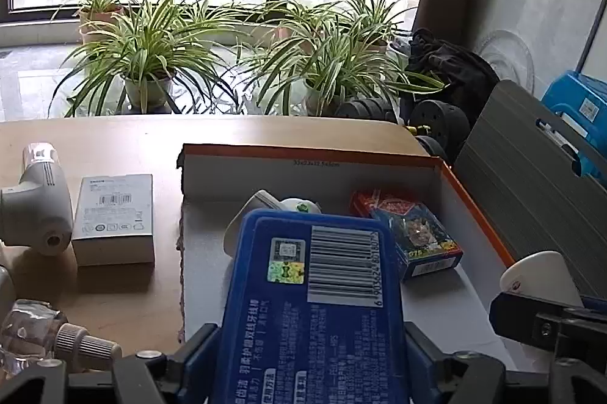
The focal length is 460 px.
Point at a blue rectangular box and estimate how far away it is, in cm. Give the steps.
Pixel: (313, 331)
Opposite edges: (220, 334), (404, 334)
Apparent size = 404 - 220 = 184 px
Real size ≈ 5.4 cm
Depth = focal length × real size / apparent size = 460 × 5.4 / 184 = 13.5 cm
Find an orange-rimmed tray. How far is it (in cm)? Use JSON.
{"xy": [469, 204], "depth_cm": 35.7}
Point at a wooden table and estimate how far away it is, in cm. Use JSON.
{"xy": [115, 136], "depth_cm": 41.7}
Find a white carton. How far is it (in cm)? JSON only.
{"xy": [115, 218], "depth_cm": 29.3}
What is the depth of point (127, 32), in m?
1.130
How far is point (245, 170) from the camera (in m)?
0.360
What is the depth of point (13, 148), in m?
0.373
